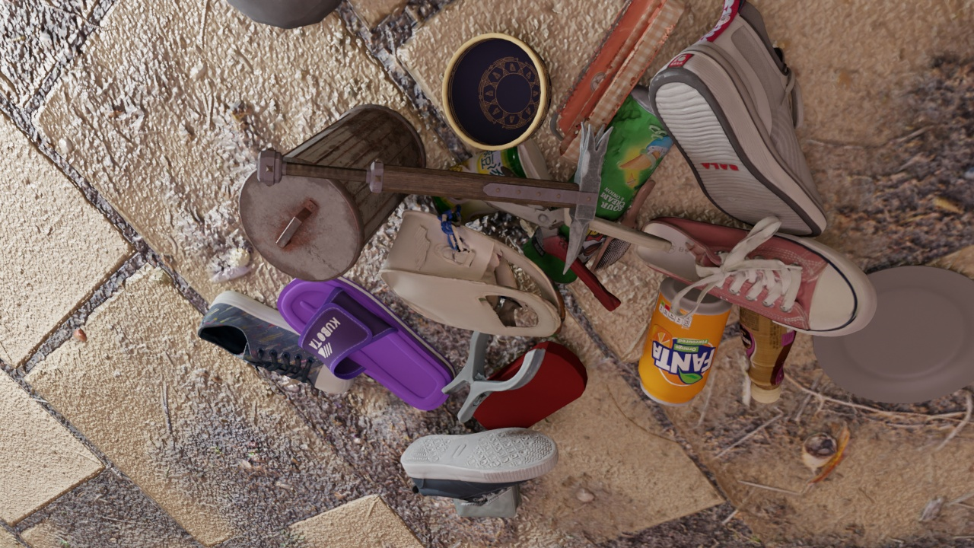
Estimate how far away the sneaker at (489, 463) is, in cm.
93.4
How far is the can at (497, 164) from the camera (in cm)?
77.0
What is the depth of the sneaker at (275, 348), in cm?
99.1
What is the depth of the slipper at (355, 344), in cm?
92.9
